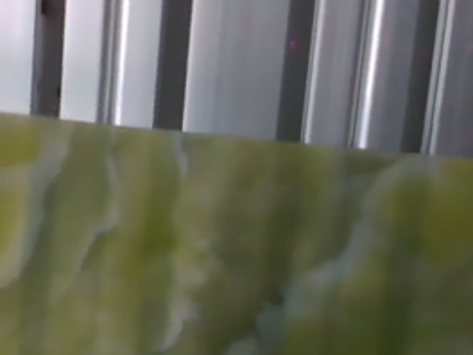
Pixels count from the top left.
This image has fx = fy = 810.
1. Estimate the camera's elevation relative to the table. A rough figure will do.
roughly 0.26 m
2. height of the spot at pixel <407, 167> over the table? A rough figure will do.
roughly 0.00 m
